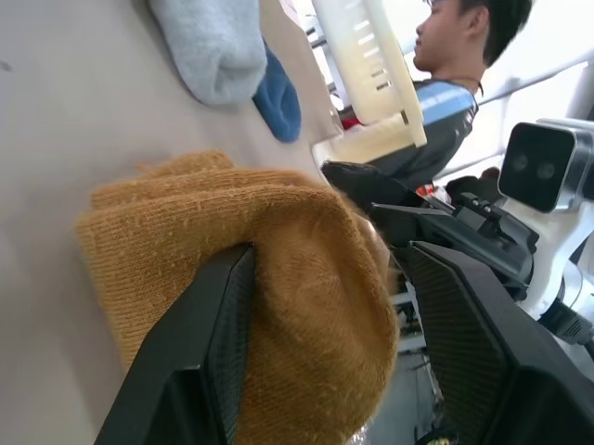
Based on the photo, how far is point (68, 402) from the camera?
0.263ft

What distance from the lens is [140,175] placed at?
11.2cm

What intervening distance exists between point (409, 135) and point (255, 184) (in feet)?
1.004

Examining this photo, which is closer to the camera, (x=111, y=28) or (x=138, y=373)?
(x=138, y=373)

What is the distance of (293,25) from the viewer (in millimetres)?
531

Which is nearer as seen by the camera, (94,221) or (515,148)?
(94,221)

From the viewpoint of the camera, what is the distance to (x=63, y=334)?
84mm

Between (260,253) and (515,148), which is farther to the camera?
(515,148)

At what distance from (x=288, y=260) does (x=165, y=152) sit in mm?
77

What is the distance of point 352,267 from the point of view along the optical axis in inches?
4.06

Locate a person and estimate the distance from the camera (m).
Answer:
[455,83], 0.854 m

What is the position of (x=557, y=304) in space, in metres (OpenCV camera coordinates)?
(0.141, 0.043, 0.195)

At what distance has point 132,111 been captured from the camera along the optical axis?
0.136m

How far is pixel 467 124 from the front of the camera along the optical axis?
84.4cm

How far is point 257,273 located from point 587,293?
0.659ft

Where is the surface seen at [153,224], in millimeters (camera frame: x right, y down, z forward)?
(-37, 0, 94)

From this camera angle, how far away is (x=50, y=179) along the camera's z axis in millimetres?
94

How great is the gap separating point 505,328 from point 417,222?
96mm
